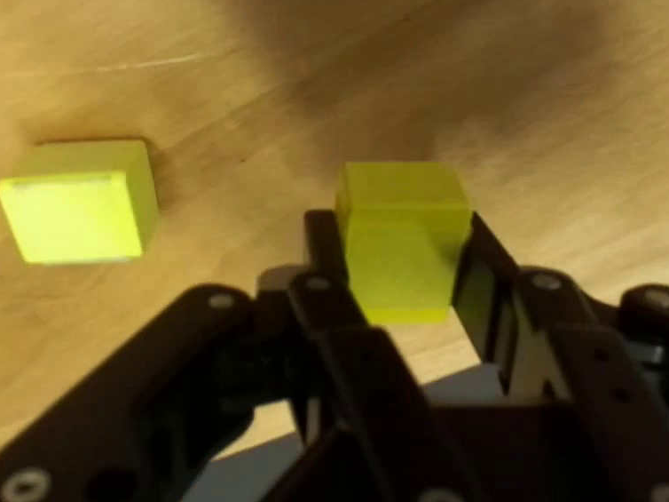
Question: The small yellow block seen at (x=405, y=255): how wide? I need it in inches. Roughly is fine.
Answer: About 1 in

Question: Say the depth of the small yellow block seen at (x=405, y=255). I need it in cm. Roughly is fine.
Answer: About 15 cm

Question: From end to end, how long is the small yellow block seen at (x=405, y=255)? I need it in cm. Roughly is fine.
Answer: About 4 cm

